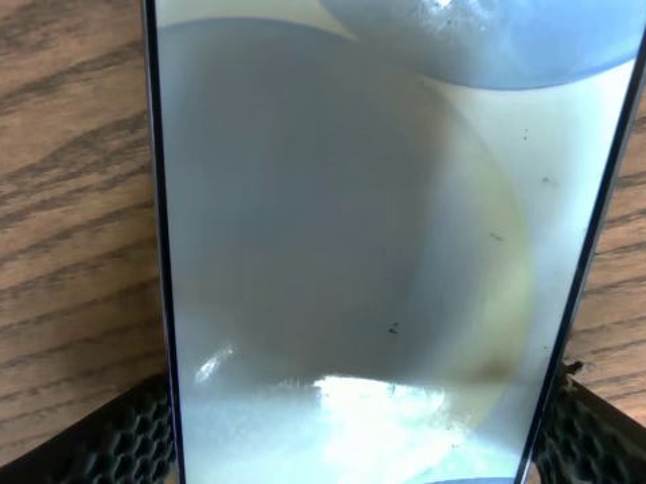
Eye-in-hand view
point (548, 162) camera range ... 6.9 cm
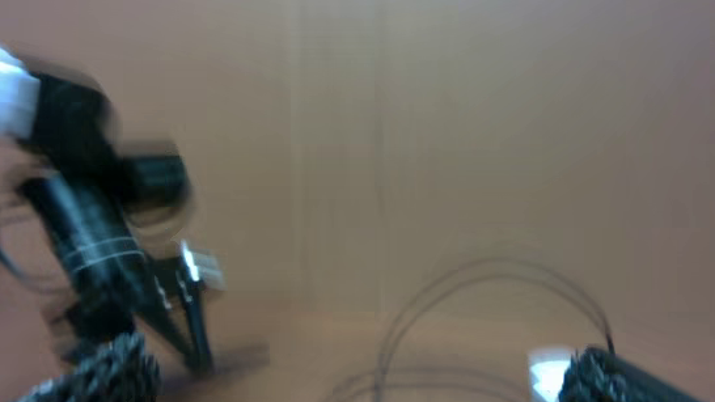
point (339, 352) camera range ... 55.2 cm
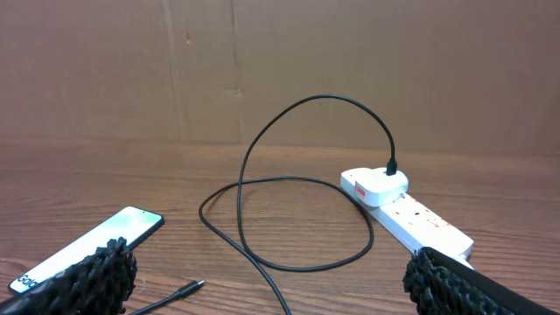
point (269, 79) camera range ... 58.9 cm
